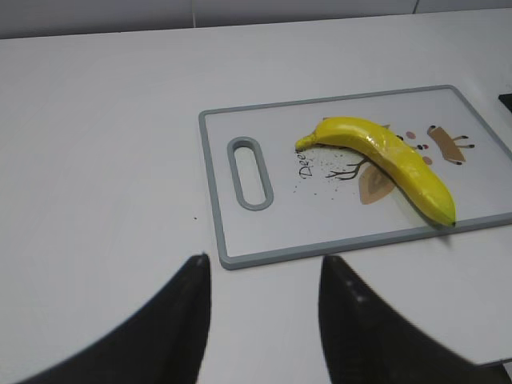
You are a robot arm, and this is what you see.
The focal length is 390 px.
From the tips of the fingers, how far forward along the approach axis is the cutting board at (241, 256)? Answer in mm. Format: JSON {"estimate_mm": 219}
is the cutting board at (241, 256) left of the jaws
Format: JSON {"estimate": true}
